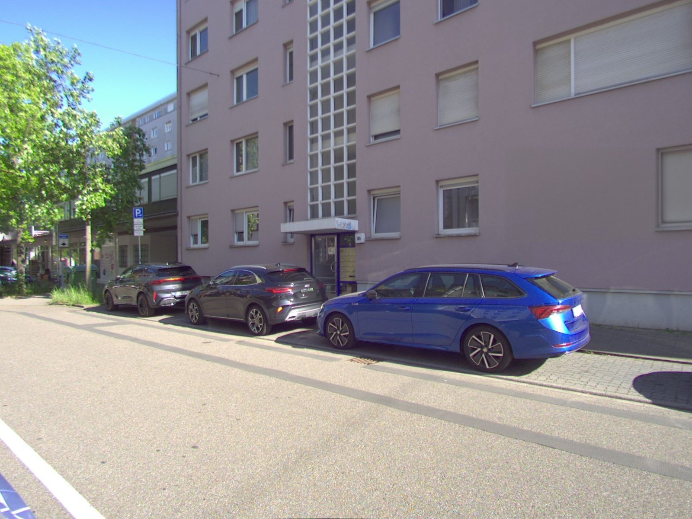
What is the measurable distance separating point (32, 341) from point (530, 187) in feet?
36.6

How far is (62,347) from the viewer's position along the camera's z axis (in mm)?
8076

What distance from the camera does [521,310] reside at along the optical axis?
229 inches

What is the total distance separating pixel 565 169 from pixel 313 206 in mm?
7769

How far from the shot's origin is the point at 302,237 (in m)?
14.5

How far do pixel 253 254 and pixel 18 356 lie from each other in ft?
31.3

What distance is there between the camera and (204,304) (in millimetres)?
10670

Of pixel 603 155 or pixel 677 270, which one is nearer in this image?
pixel 677 270

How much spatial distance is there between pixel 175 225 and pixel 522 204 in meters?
18.8

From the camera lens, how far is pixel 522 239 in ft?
32.9

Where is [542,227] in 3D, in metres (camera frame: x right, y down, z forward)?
(4.43, -0.71, 9.97)

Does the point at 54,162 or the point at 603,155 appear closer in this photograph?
the point at 603,155

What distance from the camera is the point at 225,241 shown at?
57.1ft

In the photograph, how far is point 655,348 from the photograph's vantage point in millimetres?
7054

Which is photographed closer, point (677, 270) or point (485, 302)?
point (485, 302)

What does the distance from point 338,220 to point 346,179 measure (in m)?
4.24

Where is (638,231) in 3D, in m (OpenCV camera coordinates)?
(5.69, -0.54, 8.66)

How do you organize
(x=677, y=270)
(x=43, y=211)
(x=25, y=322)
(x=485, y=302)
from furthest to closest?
(x=43, y=211) → (x=25, y=322) → (x=677, y=270) → (x=485, y=302)

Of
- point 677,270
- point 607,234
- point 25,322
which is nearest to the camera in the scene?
point 677,270

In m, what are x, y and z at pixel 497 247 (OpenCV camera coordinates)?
(3.58, -0.28, 10.40)

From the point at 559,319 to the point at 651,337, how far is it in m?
3.37

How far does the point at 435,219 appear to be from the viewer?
11.4m

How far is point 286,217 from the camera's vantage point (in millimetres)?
15288
